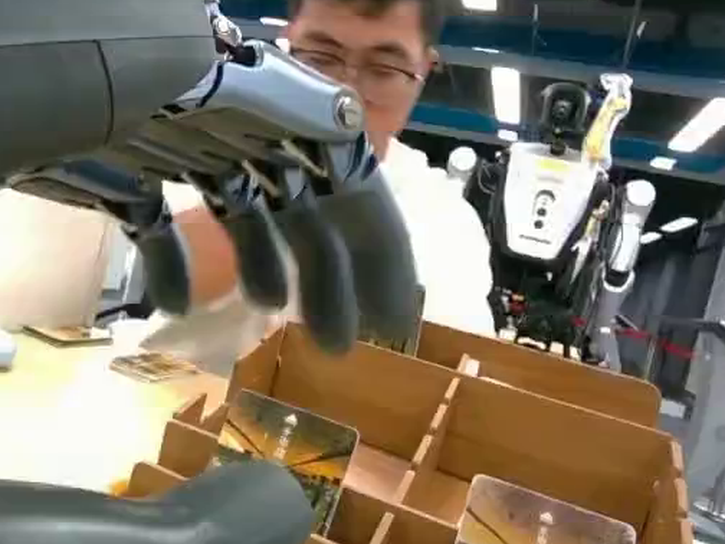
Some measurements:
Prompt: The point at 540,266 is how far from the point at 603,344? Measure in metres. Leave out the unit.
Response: 0.32

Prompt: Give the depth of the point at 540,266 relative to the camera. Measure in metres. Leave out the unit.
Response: 2.02

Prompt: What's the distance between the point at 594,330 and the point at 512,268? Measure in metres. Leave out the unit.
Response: 0.31

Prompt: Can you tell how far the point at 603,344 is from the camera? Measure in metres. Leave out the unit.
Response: 2.05

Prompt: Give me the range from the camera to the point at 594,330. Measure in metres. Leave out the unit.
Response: 2.04

